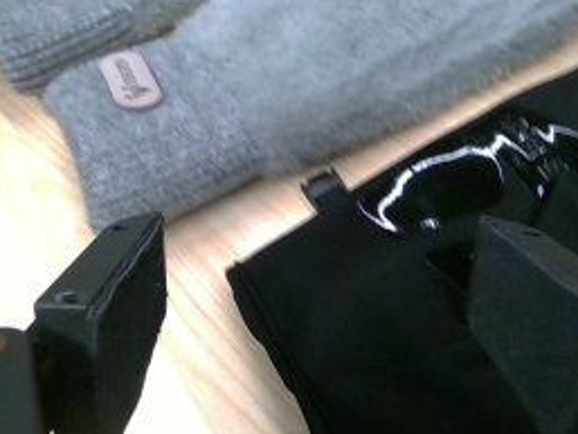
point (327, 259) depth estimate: 0.148 metres.
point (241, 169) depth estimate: 0.167 metres.
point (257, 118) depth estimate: 0.166 metres.
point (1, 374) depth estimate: 0.057 metres.
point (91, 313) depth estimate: 0.064 metres.
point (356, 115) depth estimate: 0.172 metres.
